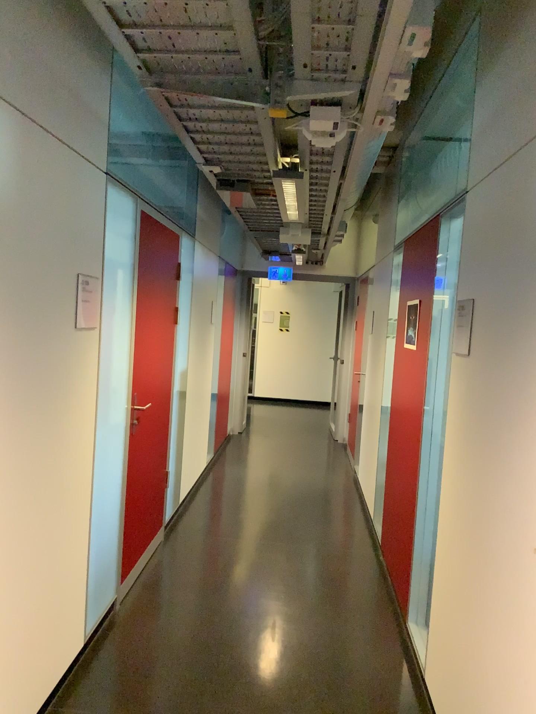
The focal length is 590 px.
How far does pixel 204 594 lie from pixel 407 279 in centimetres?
228

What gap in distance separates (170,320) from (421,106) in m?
2.33

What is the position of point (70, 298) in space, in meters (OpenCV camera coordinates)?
(-0.72, -0.19, 2.18)

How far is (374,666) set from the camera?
2748 mm

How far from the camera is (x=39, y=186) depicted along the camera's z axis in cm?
189

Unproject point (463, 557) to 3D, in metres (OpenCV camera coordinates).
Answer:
(0.69, 0.74, 2.10)

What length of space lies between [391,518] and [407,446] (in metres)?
0.45

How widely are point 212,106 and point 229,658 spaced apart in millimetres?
2379

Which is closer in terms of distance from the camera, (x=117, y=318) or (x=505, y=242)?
(x=505, y=242)

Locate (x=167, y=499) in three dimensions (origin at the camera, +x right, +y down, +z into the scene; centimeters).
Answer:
(-74, 112, 444)

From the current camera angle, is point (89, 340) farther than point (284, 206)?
No

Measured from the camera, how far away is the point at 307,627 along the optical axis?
305 cm

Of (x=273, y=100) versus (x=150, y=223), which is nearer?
(x=273, y=100)

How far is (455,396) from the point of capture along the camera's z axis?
2.31 meters

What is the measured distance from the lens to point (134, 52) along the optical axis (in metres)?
1.71

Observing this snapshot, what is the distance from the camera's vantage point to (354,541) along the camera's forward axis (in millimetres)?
4273

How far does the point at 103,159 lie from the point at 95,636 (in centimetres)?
216

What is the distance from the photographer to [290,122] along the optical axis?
86.2 inches

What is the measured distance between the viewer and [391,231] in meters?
4.73

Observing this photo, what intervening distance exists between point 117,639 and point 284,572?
3.88ft

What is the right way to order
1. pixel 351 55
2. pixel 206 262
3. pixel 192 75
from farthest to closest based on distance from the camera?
pixel 206 262, pixel 192 75, pixel 351 55

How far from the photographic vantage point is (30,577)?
2.04 metres

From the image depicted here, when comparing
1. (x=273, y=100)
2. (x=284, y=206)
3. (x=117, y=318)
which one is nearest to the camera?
(x=273, y=100)
